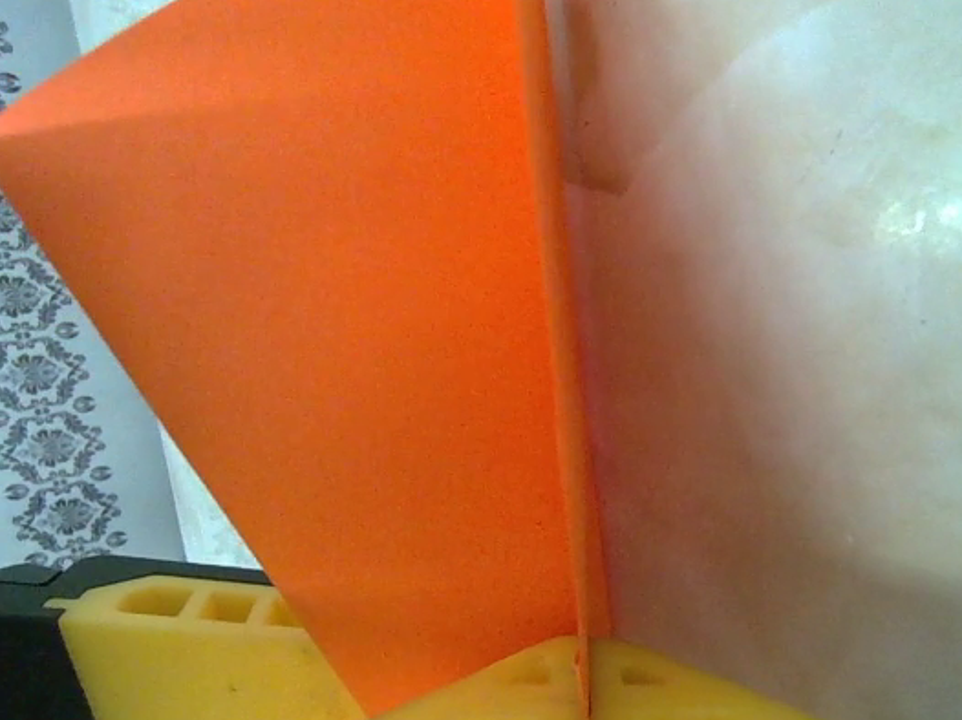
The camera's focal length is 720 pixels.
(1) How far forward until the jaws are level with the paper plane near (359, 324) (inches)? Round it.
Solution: 1 inch
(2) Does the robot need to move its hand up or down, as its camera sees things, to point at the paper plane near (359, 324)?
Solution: up
